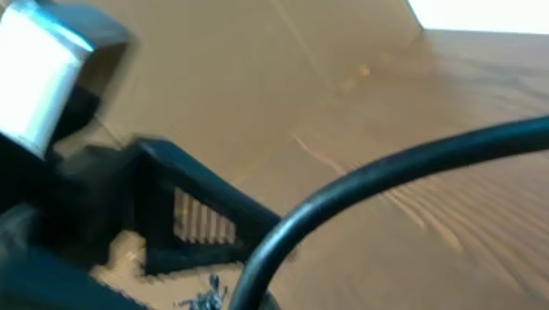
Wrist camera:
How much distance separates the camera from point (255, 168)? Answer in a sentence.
Measured from the camera, point (255, 168) is 37.1 in away.

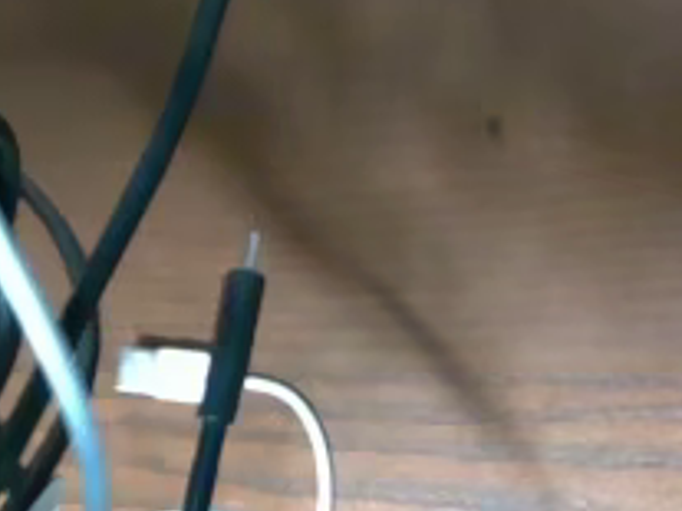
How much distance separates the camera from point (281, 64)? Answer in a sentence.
Measured from the camera, point (281, 64) is 11.7 in away.

